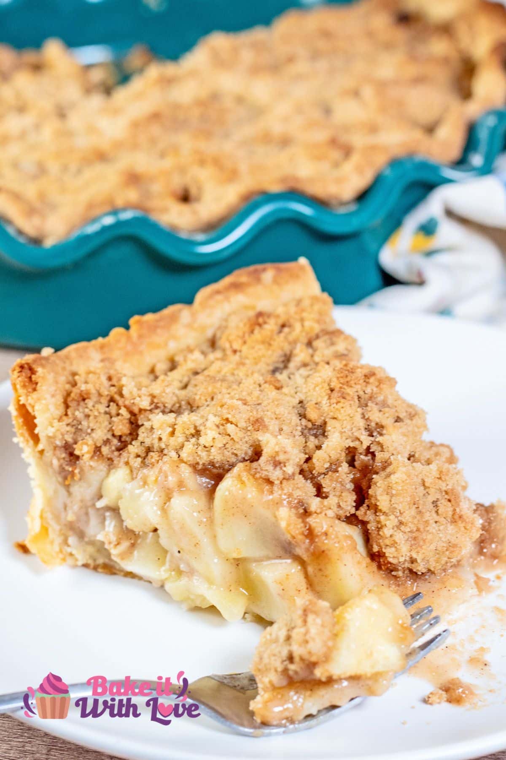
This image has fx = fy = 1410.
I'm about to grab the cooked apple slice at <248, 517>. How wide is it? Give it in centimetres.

Around 2.2 centimeters.

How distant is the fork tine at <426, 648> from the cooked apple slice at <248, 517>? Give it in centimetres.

Around 5.2 centimeters.

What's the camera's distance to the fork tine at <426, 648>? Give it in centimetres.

Around 32.0 centimeters.

